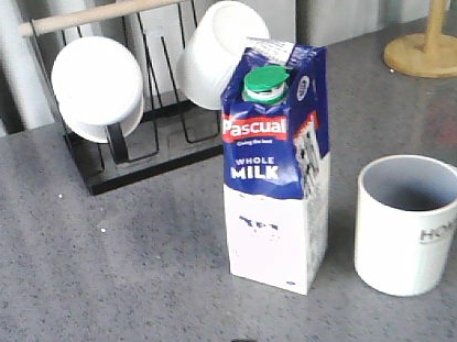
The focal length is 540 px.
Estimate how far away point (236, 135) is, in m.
0.397
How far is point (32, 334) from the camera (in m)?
0.463
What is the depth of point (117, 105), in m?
0.532
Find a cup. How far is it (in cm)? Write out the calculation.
Location: (411, 195)
Edges: (382, 291), (420, 156)
Size in pixels = √((420 - 382)² + (291 - 156)²) = 140 px
Real size ≈ 11.9 cm
Depth = focal length × real size / size in pixels = 540 × 11.9 / 140 = 45.9 cm
